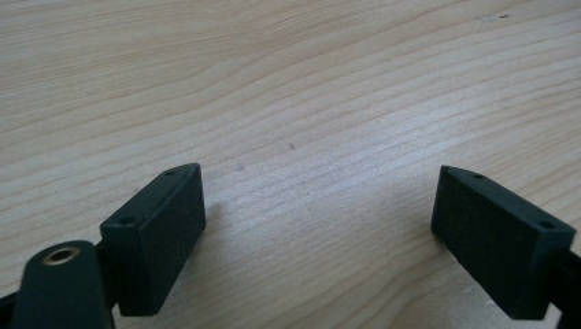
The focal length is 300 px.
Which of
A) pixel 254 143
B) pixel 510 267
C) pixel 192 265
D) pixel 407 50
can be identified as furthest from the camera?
pixel 407 50

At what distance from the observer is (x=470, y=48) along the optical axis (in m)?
0.146

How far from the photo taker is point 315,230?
0.346 feet

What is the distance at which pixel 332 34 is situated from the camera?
150 millimetres

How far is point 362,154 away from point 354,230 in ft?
0.103

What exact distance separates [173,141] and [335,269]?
0.080 m

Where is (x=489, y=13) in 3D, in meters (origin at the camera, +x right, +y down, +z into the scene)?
(0.107, -0.082, 0.159)

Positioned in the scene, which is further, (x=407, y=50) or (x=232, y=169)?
(x=407, y=50)

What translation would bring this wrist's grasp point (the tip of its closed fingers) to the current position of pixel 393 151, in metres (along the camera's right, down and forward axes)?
(0.032, -0.013, 0.006)

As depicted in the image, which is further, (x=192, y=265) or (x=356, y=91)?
(x=356, y=91)

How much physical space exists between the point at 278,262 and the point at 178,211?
0.136ft

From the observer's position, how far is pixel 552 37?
15.0 centimetres

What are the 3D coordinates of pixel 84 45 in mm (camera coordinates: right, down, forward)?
(-102, -59, 145)

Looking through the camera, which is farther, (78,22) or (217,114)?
(78,22)

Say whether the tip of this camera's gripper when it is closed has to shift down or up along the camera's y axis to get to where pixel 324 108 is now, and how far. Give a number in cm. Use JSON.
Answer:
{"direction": "up", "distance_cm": 3.2}

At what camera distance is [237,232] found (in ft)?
0.345

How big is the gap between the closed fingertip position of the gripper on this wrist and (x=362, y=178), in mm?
18

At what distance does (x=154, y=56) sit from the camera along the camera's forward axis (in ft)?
0.467

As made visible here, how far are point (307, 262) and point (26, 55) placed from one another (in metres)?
0.163

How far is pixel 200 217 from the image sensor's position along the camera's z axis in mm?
90

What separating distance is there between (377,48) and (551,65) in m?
0.083

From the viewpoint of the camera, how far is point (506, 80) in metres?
0.137

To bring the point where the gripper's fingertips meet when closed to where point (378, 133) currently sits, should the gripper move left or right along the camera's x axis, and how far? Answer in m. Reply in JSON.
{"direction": "right", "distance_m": 0.027}

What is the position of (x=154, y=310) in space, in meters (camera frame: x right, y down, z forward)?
(-0.029, 0.031, 0.063)

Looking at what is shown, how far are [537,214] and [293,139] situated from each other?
0.267 ft

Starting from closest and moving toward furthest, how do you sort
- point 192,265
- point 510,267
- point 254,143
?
point 510,267
point 192,265
point 254,143

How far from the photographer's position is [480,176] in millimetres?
81
